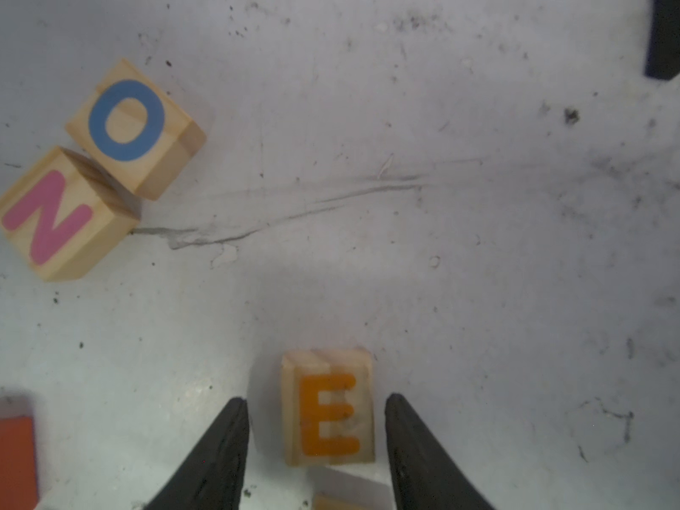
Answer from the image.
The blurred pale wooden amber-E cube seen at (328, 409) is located 0.007 m from the end effector's fingertips.
